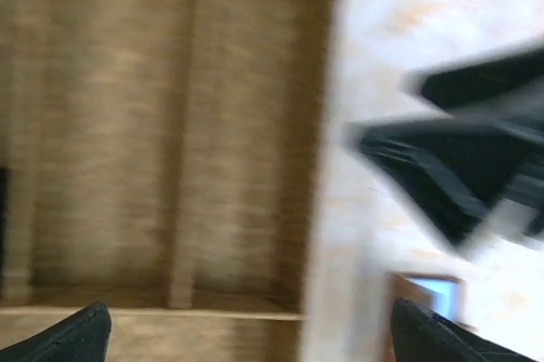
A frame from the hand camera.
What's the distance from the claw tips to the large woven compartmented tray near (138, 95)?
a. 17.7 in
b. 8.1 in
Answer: b. 8.1 in
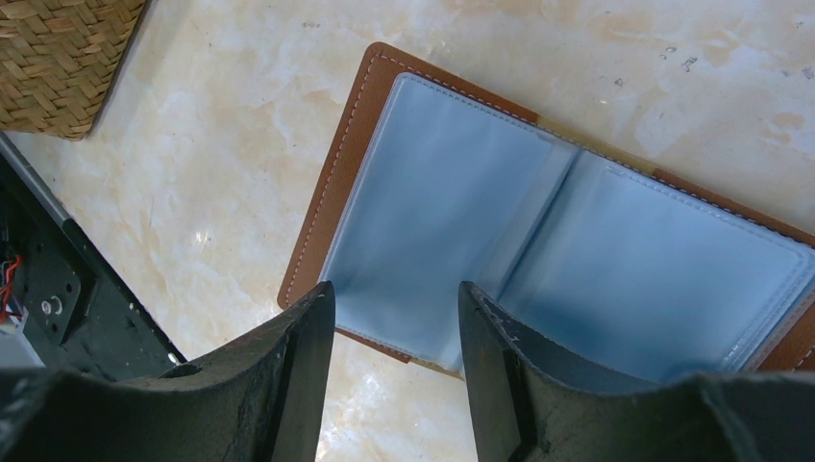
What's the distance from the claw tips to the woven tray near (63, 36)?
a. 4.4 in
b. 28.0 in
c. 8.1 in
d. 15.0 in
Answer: c. 8.1 in
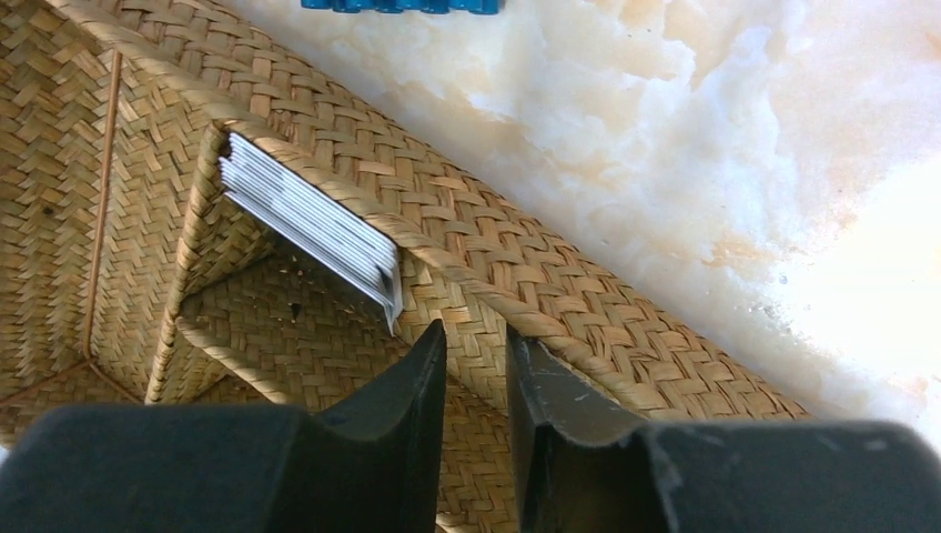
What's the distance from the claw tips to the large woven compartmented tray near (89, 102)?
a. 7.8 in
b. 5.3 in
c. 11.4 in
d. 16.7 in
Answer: a. 7.8 in
